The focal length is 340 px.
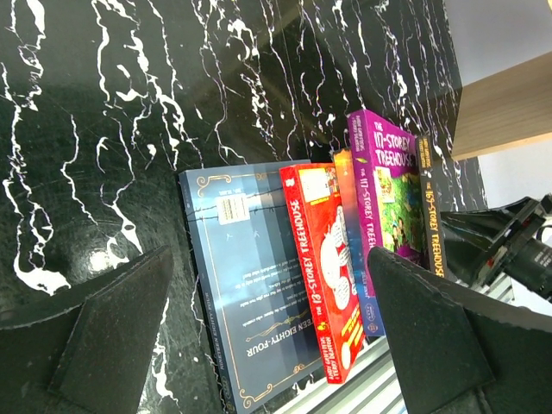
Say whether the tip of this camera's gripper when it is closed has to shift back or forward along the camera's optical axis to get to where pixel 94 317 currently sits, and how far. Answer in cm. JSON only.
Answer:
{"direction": "back", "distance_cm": 6.8}

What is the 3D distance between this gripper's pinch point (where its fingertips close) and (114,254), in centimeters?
15.6

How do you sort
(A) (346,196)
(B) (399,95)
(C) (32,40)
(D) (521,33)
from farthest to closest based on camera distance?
1. (D) (521,33)
2. (B) (399,95)
3. (A) (346,196)
4. (C) (32,40)

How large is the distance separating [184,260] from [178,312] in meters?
0.042

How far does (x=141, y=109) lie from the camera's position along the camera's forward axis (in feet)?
0.905

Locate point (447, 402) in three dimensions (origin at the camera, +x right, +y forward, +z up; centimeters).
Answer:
(4.4, 8.5, -4.9)

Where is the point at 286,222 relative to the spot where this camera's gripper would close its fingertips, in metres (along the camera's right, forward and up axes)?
(0.011, 0.181, 0.008)

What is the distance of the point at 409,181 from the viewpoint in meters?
0.411

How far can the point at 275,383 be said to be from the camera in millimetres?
301

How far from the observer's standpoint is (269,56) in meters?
0.374

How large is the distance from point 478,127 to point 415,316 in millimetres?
646

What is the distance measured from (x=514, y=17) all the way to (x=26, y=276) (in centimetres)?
87.3

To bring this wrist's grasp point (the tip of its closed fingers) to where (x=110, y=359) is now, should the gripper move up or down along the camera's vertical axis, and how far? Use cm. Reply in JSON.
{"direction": "down", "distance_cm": 2.1}

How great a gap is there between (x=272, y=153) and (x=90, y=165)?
0.175m

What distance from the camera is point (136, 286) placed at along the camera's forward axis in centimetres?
10.6

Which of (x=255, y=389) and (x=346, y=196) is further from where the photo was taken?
(x=346, y=196)

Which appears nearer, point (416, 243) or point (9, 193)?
point (9, 193)

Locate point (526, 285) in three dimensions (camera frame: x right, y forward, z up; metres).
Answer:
(0.306, 0.408, -0.092)

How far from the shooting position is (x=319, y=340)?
11.69 inches

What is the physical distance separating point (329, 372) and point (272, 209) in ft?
0.510

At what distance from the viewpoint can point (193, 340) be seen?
278 millimetres

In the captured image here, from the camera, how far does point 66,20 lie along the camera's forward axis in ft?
0.818

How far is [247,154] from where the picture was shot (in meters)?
0.337

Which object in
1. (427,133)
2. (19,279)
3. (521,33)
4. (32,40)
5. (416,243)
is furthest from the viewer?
(521,33)

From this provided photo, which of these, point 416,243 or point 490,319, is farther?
point 416,243

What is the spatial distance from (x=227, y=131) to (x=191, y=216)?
3.86 inches

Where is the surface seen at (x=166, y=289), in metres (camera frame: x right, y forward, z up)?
(-0.045, 0.134, -0.032)
